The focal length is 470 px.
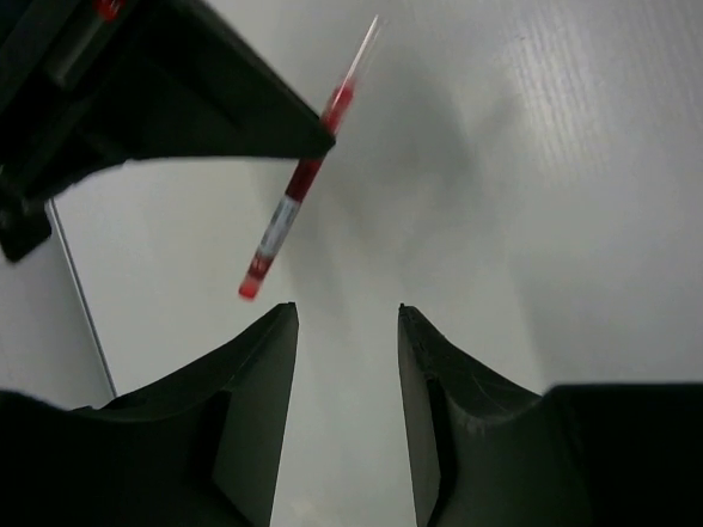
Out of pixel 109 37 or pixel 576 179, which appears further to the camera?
pixel 576 179

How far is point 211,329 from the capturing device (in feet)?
1.567

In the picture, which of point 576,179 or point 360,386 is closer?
point 576,179

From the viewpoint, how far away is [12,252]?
218 mm

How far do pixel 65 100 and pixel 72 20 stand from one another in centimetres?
2.8

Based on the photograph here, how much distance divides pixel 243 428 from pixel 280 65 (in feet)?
1.121

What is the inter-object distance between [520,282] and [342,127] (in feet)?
0.563

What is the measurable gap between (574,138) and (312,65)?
0.651 feet

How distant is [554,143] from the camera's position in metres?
0.277

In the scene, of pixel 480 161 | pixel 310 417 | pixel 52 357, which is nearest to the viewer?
pixel 480 161

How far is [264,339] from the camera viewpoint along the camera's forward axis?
11.1 centimetres

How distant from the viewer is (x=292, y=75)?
0.367 meters

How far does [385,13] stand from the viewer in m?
0.317

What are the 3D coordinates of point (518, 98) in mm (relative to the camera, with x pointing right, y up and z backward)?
(103, 101, -283)

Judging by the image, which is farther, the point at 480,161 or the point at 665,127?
the point at 480,161

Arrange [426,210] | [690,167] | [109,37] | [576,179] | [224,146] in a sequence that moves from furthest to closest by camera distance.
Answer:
[426,210], [576,179], [690,167], [224,146], [109,37]

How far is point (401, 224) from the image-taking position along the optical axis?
0.342 metres

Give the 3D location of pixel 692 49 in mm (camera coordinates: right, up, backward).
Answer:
(176, 110, -233)

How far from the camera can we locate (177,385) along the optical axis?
85 millimetres

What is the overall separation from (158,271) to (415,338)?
1.484ft

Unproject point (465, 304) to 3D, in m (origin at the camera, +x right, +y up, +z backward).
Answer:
(0.080, -0.028, -0.327)

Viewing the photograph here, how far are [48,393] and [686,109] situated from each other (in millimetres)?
720

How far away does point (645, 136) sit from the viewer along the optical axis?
251 millimetres
